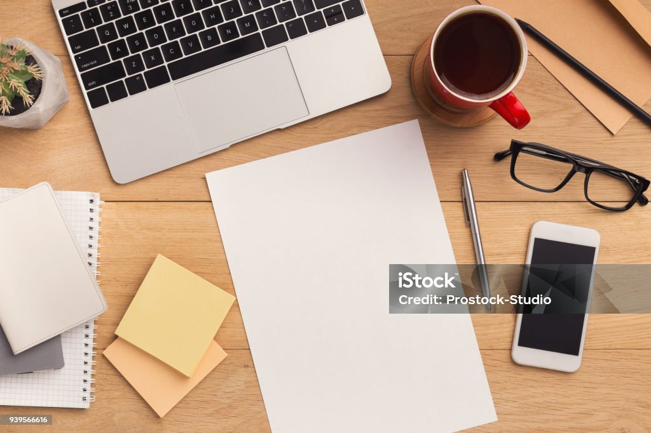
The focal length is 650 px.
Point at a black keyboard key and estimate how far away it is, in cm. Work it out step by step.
Pixel: (216, 56)
Edges: (169, 72), (262, 39)
Apparent size = √((262 - 169)² + (72 - 39)²) = 99 px
Actual size ≈ 8.9 cm
Distance = focal length · actual size / apparent size = 650 · 8.9 / 99 = 58.4 cm
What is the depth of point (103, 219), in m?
0.606
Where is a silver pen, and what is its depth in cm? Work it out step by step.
Pixel: (475, 232)
Edges: (463, 169), (489, 310)
Apparent size = √((489 - 463)² + (310 - 169)²) = 143 px
Actual size ≈ 13.5 cm
Distance = focal length · actual size / apparent size = 650 · 13.5 / 143 = 61.4 cm
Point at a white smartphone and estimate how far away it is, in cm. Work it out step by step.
Pixel: (543, 322)
Edges: (546, 368), (567, 225)
Apparent size = √((567 - 546)² + (368 - 225)²) = 145 px
Actual size ≈ 13.8 cm
Distance = focal length · actual size / apparent size = 650 · 13.8 / 145 = 61.9 cm
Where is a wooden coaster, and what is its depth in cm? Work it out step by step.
Pixel: (432, 99)
Edges: (411, 63), (470, 126)
Apparent size = √((470 - 411)² + (126 - 63)²) = 86 px
Actual size ≈ 8.1 cm
Distance = focal length · actual size / apparent size = 650 · 8.1 / 86 = 61.2 cm
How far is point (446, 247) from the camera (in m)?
0.614
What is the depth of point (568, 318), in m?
0.614
